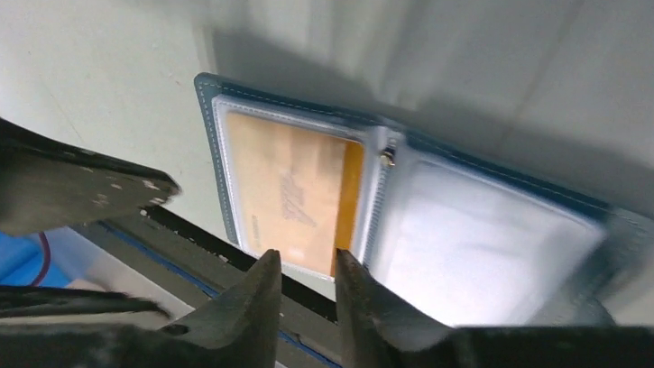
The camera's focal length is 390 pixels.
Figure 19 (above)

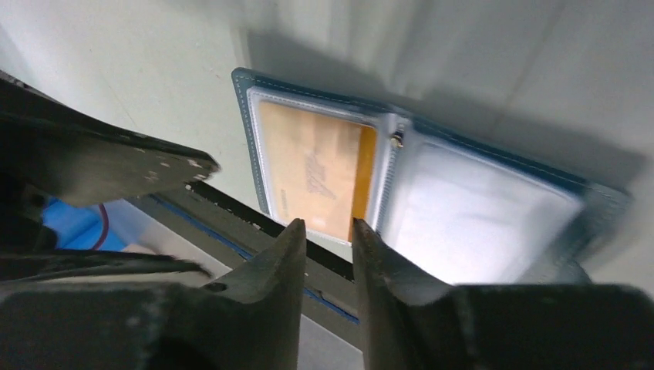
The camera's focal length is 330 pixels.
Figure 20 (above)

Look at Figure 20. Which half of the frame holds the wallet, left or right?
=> right
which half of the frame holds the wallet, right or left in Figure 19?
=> right
